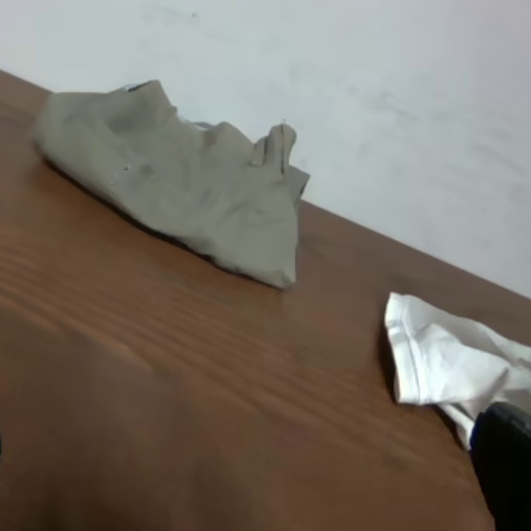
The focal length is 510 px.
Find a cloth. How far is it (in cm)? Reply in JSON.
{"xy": [206, 185], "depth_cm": 46.3}
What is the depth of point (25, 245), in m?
0.38
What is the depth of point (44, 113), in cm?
45.6
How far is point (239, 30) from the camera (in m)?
0.55
